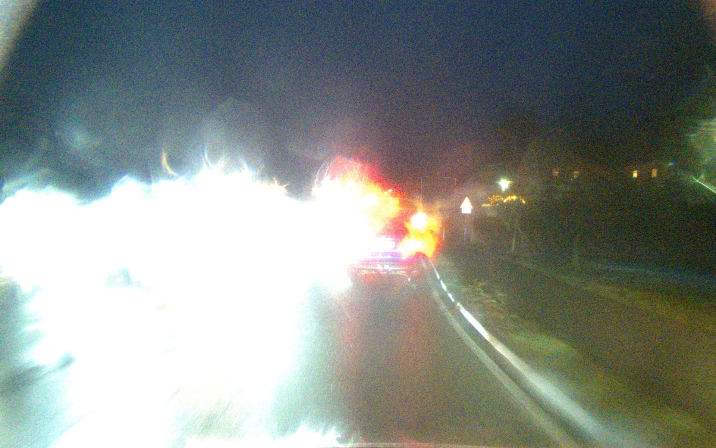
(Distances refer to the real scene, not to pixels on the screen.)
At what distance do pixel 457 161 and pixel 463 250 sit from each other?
236 inches

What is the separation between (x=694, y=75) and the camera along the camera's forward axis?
36.9 feet

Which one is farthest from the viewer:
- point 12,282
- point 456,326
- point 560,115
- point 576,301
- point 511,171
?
point 511,171

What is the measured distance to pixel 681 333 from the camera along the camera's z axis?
7932 millimetres

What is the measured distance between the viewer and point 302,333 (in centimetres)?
802

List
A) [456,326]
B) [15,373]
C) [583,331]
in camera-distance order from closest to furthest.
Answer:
[15,373] → [583,331] → [456,326]

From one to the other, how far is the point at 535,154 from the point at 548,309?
1450 centimetres

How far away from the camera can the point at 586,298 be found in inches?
469

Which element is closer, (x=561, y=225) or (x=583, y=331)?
(x=583, y=331)

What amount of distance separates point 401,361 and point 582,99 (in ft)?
61.8

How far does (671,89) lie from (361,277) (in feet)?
24.2

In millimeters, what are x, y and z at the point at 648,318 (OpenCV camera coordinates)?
(4412, 1442, 9323)

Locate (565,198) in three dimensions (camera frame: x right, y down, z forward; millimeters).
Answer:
(7736, -806, 23163)

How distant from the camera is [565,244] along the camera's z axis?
45302mm

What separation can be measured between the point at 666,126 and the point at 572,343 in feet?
29.2

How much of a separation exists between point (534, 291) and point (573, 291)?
40.1 inches

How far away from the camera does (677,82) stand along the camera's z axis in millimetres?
11572

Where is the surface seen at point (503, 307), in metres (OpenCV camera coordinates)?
(2.30, 1.36, 9.89)

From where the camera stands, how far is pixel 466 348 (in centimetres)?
753

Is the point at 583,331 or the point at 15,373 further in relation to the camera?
the point at 583,331

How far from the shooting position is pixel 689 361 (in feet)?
20.9

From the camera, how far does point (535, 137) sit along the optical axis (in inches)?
922

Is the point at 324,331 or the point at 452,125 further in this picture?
the point at 452,125
